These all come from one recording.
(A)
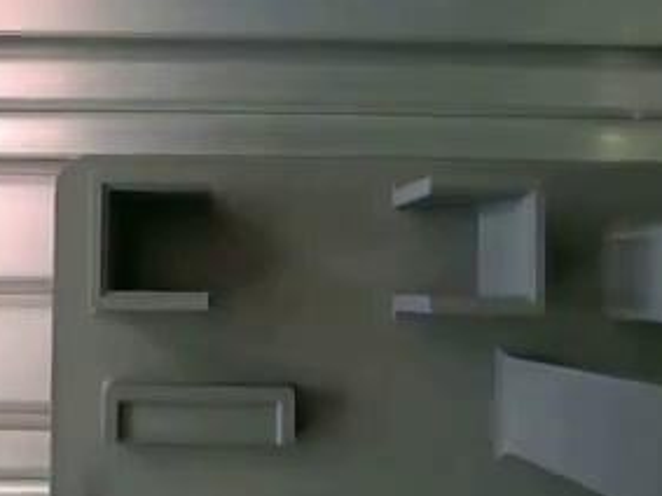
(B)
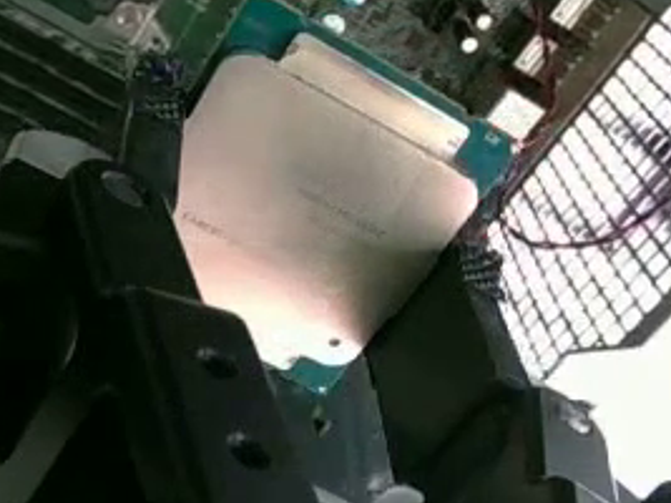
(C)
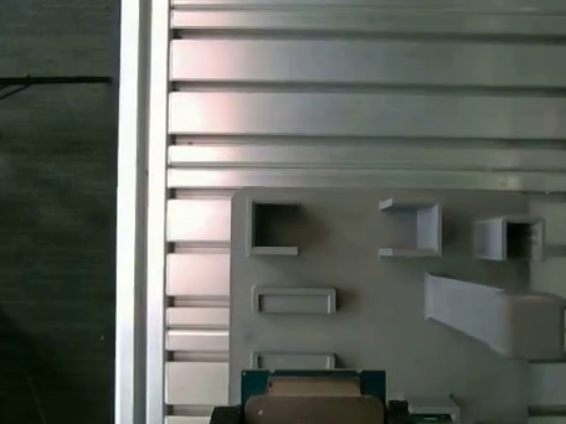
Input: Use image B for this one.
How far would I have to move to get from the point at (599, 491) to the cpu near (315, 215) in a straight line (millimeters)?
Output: 56 mm.
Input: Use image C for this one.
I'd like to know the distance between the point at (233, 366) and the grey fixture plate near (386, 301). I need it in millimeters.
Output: 119 mm.
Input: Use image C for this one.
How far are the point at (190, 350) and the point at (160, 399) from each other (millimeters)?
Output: 42 mm.
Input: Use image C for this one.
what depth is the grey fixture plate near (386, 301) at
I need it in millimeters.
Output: 354 mm.
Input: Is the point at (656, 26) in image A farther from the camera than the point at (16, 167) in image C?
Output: Nope.
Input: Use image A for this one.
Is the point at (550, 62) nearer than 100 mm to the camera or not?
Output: Nope.
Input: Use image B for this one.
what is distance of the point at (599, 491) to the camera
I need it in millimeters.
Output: 109 mm.
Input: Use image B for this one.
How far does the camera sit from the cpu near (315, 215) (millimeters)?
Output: 144 mm.
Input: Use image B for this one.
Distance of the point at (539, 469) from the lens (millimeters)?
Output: 108 mm.
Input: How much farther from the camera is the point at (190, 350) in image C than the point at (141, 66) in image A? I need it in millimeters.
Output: 60 mm.
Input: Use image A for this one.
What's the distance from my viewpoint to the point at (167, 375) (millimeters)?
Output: 289 mm.
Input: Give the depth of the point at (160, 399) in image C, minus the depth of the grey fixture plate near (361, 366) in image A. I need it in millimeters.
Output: 54 mm.
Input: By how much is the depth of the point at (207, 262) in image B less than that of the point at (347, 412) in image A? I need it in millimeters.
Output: 153 mm.
